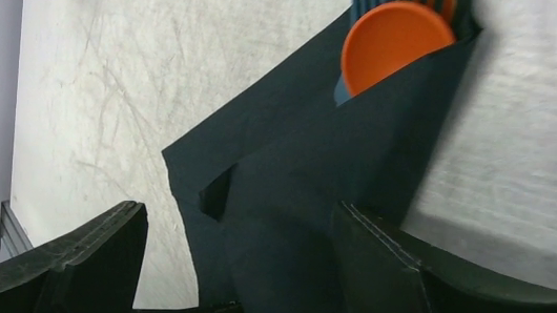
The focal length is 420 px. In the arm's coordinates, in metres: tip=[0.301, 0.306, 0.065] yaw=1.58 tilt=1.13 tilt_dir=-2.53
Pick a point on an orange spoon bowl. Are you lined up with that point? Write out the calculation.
Orange spoon bowl: pixel (399, 33)
Where the gripper would land, going straight down: (309, 195)
Offset right in the image ≈ 0.039 m
Offset up in the image ≈ 0.063 m
Image right, in the arm's axes = (cos(yaw), sin(yaw)) = (cos(1.58), sin(1.58)) = (-0.009, 1.000)
Image up, in the arm's axes = (-sin(yaw), cos(yaw)) = (-1.000, -0.009)
Move = offset right × image right + offset up × image up = 0.039 × (-0.009, 1.000) + 0.063 × (-1.000, -0.009) = (-0.063, 0.038) m
Goal = tip + move = (0.301, 0.306) + (-0.063, 0.038) = (0.238, 0.344) m
Length of the move = √((-0.063)² + 0.038²) = 0.074 m
Lined up (within 0.02 m)? 0.074 ≥ 0.02, so no
